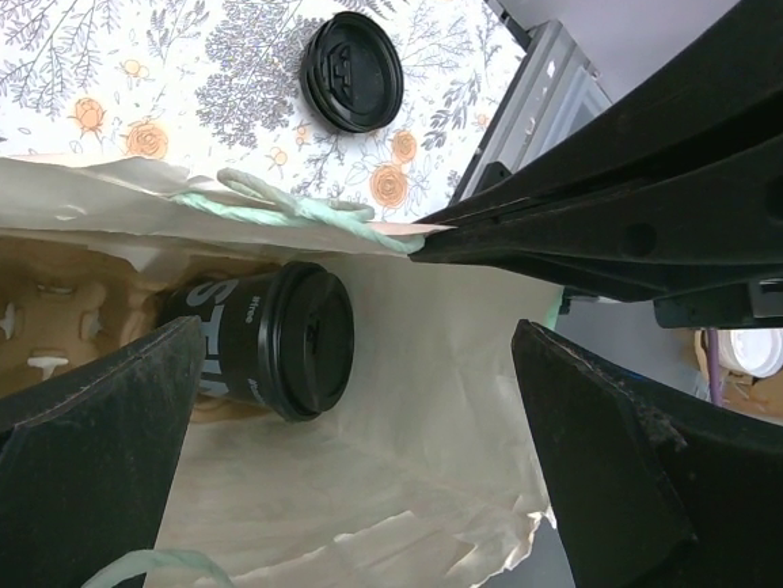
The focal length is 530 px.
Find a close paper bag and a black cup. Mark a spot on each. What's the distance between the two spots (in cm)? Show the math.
Close paper bag: at (411, 485), depth ≈ 24.2 cm
Black cup: at (276, 329), depth ≈ 26.6 cm
Gap across the image ≈ 9.5 cm
Depth gap = 26.6 − 24.2 = 2.4 cm
Total distance = √(gap across the image² + depth gap²) = √(9.5² + 2.4²) = 9.8 cm
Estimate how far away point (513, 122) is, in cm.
56.0
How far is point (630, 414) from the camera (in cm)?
8.5
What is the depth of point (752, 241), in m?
0.096
